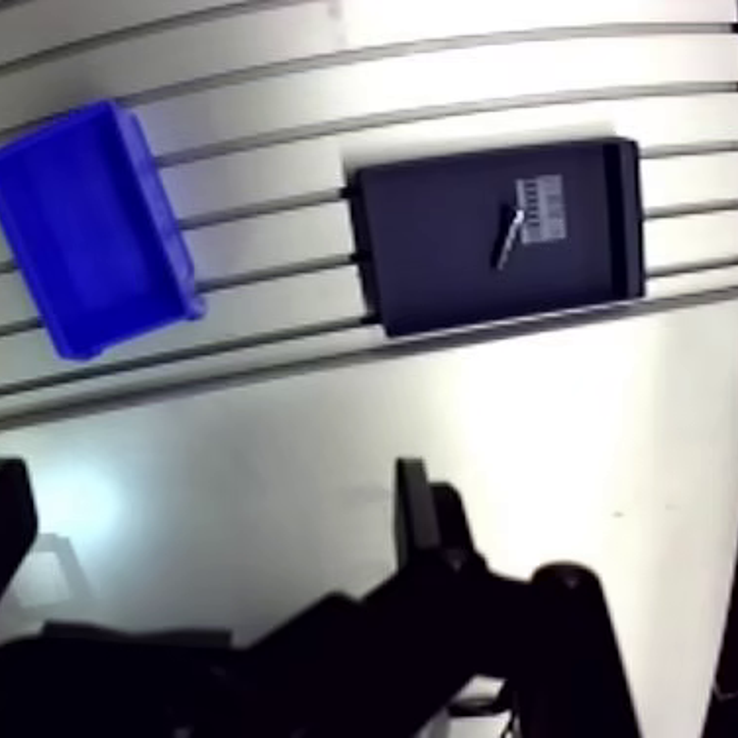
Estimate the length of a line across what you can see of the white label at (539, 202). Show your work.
True size: about 5.0 cm
Edges: (538, 177), (543, 242)
Size in pixels = sqrt((543 - 538)^2 + (242 - 177)^2) = 65 px
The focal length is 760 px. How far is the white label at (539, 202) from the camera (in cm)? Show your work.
Depth = focal length * true size / size in pixels = 760 * 5.0 / 65 = 58.5 cm
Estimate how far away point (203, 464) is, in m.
0.606
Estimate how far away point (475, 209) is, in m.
0.544
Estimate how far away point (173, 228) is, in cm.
52.0
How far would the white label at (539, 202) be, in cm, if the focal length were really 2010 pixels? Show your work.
Depth = focal length * true size / size in pixels = 2010 * 5.0 / 65 = 154.6 cm
